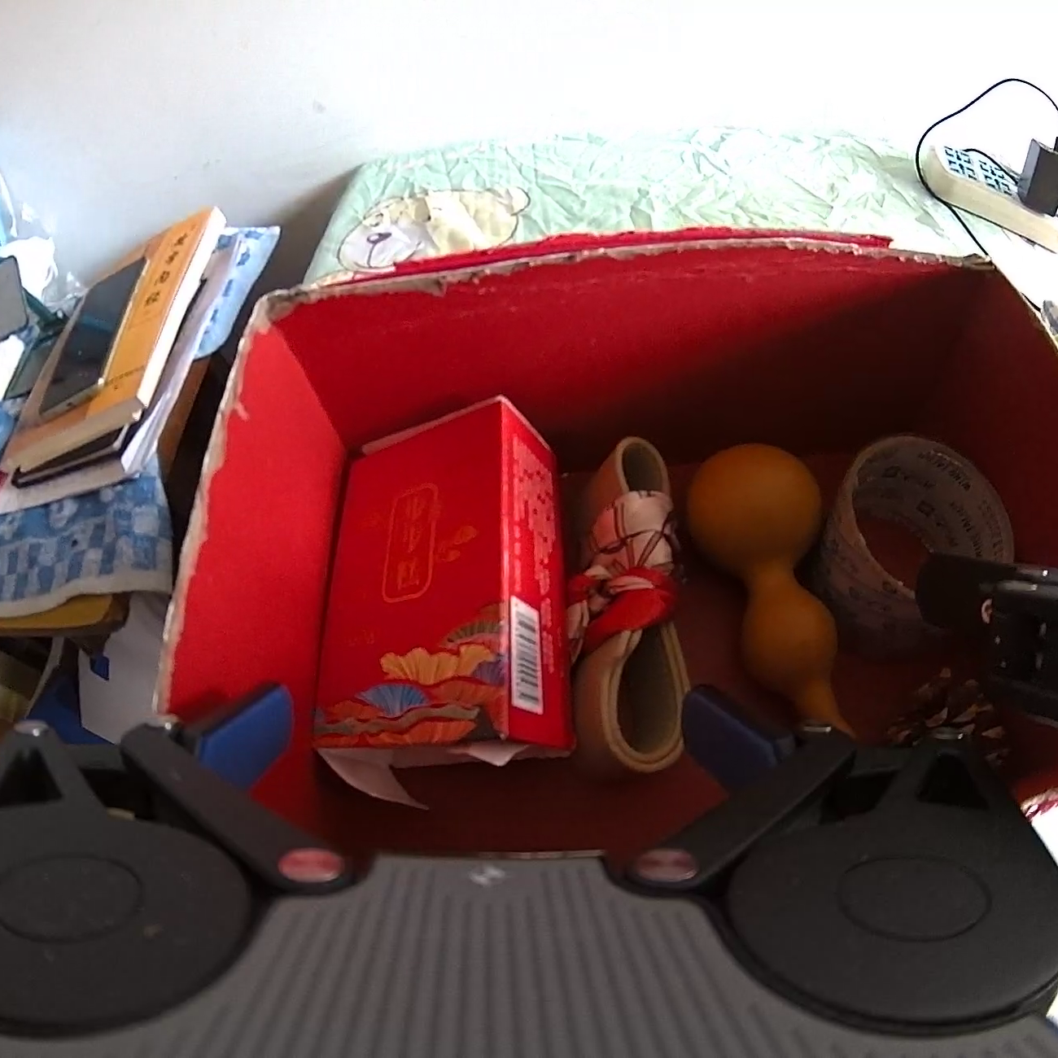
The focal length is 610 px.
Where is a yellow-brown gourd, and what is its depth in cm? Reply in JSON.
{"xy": [767, 554], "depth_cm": 21.9}
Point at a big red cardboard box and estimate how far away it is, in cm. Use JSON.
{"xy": [278, 391], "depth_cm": 20.7}
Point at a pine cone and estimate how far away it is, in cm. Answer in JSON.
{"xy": [950, 717], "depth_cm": 17.2}
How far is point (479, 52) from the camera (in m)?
0.431
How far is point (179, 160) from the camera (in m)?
0.502
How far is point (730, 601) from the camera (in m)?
0.238
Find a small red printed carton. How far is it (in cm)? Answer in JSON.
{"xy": [441, 587], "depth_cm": 20.8}
